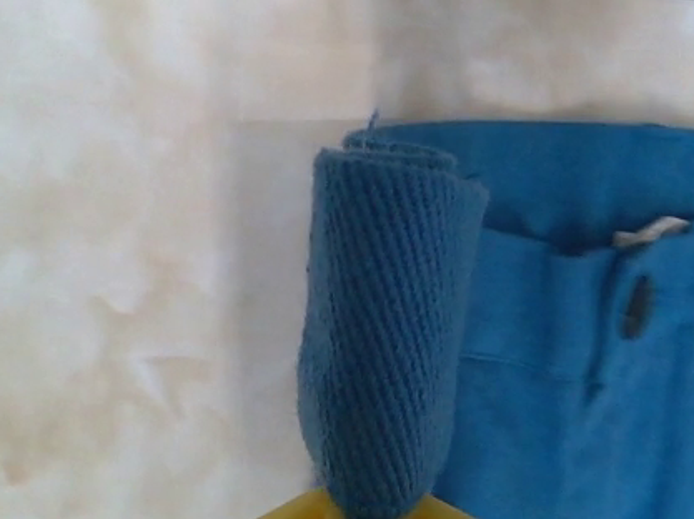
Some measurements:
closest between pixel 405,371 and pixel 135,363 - pixel 405,371
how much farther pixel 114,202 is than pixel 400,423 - 0.077 metres
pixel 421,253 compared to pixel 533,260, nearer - pixel 421,253
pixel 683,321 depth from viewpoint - 0.223 metres
